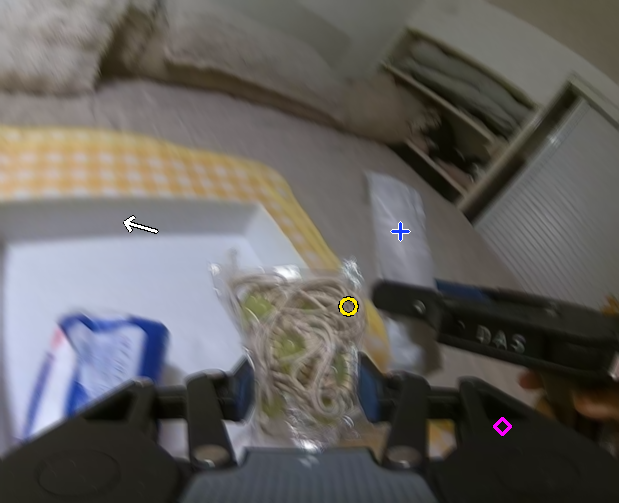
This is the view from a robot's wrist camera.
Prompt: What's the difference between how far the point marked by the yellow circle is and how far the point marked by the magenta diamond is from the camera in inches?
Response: About 3.4 in.

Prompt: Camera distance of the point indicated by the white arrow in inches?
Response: About 11.7 in.

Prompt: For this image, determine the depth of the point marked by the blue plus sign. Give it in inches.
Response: About 7.8 in.

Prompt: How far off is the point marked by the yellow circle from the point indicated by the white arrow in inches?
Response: About 10.4 in.

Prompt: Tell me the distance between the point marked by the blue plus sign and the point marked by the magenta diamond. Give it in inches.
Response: About 5.9 in.

